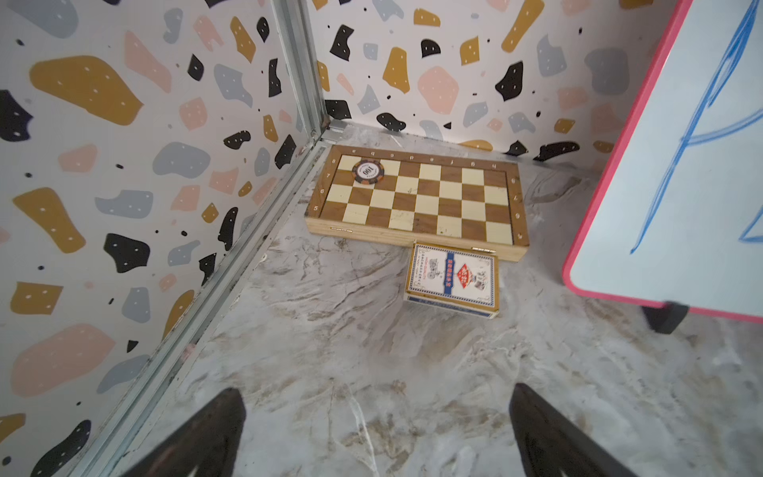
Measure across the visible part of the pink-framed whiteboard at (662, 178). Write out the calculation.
Real size ≈ 19.8 cm
Edges: (662, 36), (662, 305)
Apparent size = 305 − 36 = 269 px
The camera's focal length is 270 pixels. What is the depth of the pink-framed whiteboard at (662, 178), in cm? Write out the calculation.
Depth = focal length × real size ÷ apparent size = 270 × 19.8 ÷ 269 = 19.9 cm
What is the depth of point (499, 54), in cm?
32.5
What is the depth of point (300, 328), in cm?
26.3
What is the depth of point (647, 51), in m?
0.281
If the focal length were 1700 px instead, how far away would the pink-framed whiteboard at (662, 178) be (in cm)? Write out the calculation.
Depth = focal length × real size ÷ apparent size = 1700 × 19.8 ÷ 269 = 125.1 cm
